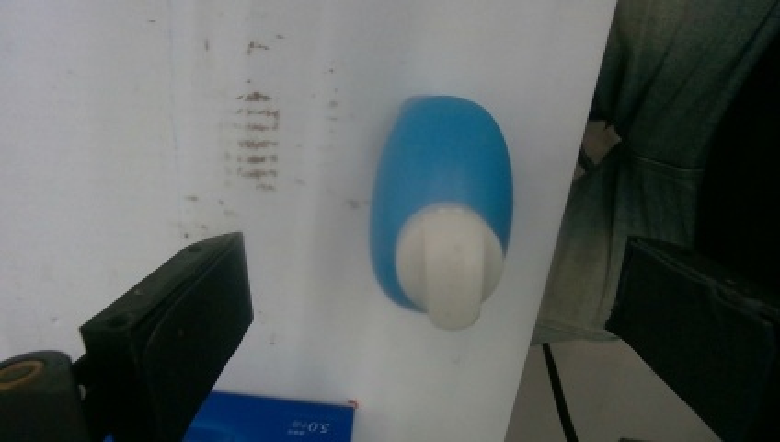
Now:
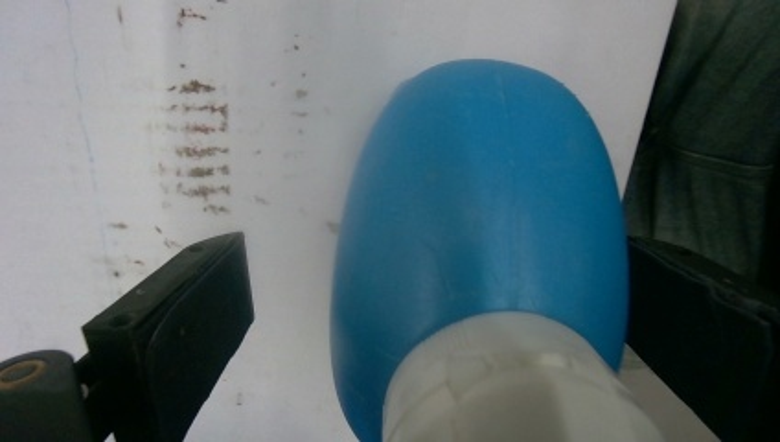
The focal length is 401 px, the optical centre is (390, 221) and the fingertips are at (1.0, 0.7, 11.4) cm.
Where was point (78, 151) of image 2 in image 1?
[166, 142]
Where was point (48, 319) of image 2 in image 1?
[131, 268]
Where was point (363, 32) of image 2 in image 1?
[381, 60]
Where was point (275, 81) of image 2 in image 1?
[315, 94]
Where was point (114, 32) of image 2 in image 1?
[201, 56]
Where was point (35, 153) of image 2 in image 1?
[136, 142]
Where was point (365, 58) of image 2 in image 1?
[381, 79]
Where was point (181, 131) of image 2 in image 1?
[243, 129]
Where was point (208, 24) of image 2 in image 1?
[269, 53]
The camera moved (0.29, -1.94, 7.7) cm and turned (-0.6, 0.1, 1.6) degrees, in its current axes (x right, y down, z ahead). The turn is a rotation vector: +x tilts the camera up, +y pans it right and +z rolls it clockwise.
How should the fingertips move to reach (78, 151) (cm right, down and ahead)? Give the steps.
Match in image 1: (166, 142)
Lens distortion: small
Corrected for the turn = (166, 142) rotated by (0.6, -0.1, -1.6) degrees = (162, 144)
Parallax in x = 162 − 78 = 84 px
Pixels from centre = 162 − 390 = -228 px
Depth = (focal length × move right − pixels from centre × move ahead) / parallax = (401 × 0.29 − (-228) × 7.7) / 84 = (116.29 − (-1755.6)) / 84 = 1871.89 / 84 = 22.3 cm
Right of the camera ≈ -17.6 cm
Down from the camera ≈ -3.9 cm
Offset = (right, down, depth) − fingertips = (-17.6, -3.9, 22.3) − (1.0, 0.7, 11.4) = (-18.6, -4.6, 10.9) cm
Would closing now pinch that exact spot? no
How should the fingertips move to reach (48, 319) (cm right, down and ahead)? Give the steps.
Match in image 1: (131, 268)
Lens distortion: small
Corrected for the turn = (131, 268) rotated by (0.6, -0.1, -1.6) degrees = (132, 271)
Parallax in x = 132 − 48 = 84 px
Pixels from centre = 132 − 390 = -258 px
Depth = (focal length × move right − pixels from centre × move ahead) / parallax = (401 × 0.29 − (-258) × 7.7) / 84 = (116.29 − (-1986.6)) / 84 = 2102.89 / 84 = 25.0 cm
Right of the camera ≈ -21.6 cm
Down from the camera ≈ 6.2 cm
Offset = (right, down, depth) − fingertips = (-21.6, 6.2, 25.0) − (1.0, 0.7, 11.4) = (-22.6, 5.5, 13.6) cm
Would closing now pinch that exact spot? no
